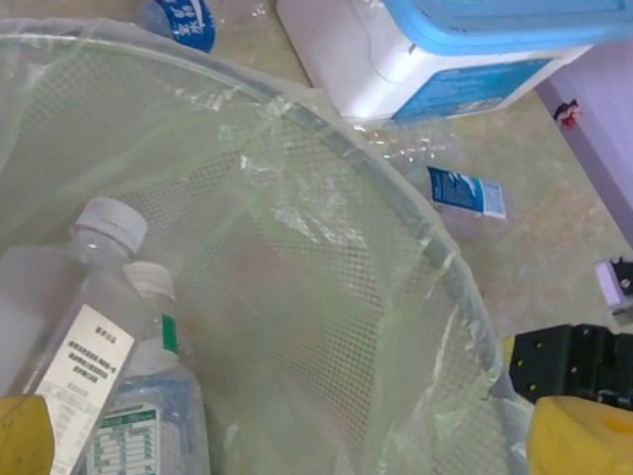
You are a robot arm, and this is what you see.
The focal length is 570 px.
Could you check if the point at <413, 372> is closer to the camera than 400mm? Yes.
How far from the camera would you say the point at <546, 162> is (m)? Approximately 0.730m.
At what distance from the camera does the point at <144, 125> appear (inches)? Approximately 8.0in.
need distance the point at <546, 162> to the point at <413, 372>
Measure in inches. Approximately 23.5in.
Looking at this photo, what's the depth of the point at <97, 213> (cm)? Approximately 25.3cm.
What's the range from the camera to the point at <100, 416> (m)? Approximately 0.227m.
